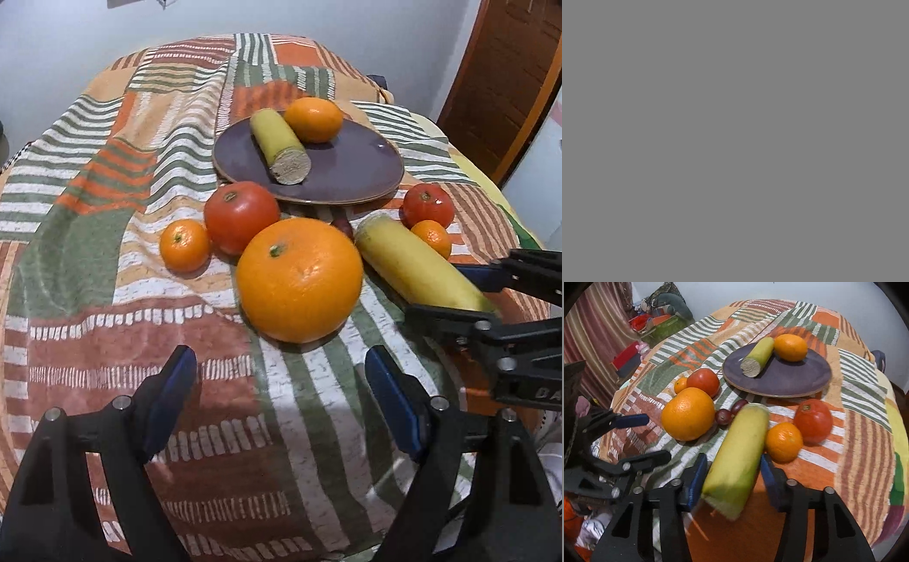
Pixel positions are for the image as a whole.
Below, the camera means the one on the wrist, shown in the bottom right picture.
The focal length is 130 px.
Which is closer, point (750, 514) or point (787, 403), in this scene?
point (750, 514)

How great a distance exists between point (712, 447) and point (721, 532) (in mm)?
93

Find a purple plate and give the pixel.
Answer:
(797, 379)

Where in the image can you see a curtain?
(596,325)

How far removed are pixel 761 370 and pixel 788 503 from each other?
18.6 cm

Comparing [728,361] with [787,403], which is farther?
[728,361]

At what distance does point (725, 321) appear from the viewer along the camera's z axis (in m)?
0.372

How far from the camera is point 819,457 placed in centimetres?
12.0

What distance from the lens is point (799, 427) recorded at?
0.119 m

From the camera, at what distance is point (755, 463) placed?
0.102 meters

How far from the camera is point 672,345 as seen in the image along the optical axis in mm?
329

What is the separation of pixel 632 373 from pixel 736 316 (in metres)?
0.866

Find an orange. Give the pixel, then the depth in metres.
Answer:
[790, 346], 0.184 metres

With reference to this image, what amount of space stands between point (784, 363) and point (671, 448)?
0.752 ft

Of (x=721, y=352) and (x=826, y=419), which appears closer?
(x=826, y=419)

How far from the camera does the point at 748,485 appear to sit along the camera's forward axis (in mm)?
90

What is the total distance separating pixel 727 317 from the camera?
0.385 meters

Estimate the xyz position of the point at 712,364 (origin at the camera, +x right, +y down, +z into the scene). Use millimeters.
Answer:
(-41, -120, 245)

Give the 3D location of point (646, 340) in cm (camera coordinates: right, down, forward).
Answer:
(-102.5, -99.1, 109.4)

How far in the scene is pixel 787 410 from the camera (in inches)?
6.18
